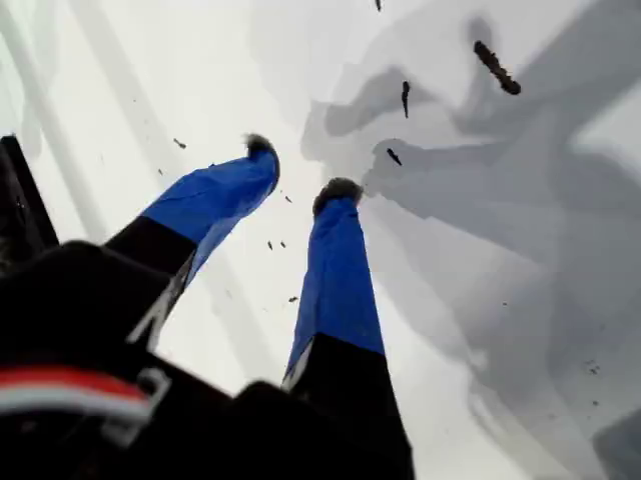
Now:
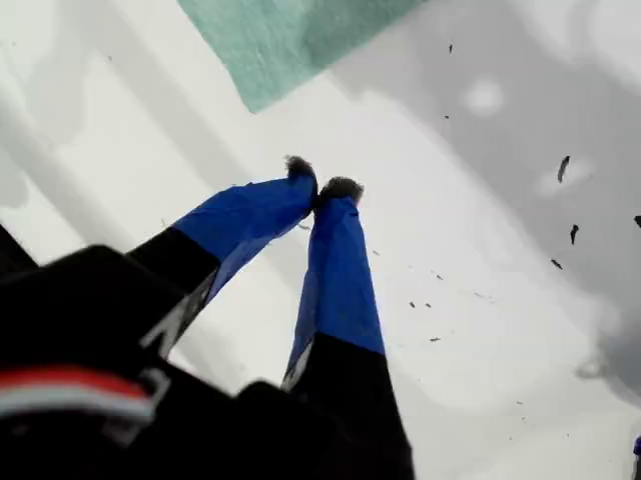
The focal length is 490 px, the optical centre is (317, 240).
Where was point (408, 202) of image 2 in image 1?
[247, 120]
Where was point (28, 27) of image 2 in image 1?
out of view
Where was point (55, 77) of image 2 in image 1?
[37, 13]
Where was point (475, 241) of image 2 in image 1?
[308, 174]
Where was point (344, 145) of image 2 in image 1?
[193, 46]
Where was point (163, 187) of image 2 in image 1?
[98, 126]
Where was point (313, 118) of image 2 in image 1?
[170, 15]
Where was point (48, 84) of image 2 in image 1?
[34, 22]
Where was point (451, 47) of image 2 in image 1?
out of view
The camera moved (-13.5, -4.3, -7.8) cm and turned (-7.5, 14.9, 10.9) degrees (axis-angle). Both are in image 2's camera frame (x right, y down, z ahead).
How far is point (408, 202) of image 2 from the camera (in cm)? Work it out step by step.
In image 1: (247, 120)
Lens distortion: small
Corrected for the turn = (247, 120) rotated by (7.5, -14.9, -10.9) degrees = (71, 67)
Shift in x = 71 - 408 = -337 px
Pixels from centre = 71 - 317 = -246 px
Depth = (focal length · move right - pixels from centre · move ahead) / shift = (490 · (-13.5) - (-246) · (-7.8)) / (-337) = (-6615 - 1918.8) / (-337) = -8533.8 / (-337) = 25.3 cm
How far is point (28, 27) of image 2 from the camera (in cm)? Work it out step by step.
In image 1: out of view, so can't triangulate
Estimated depth ≈ 34.3 cm
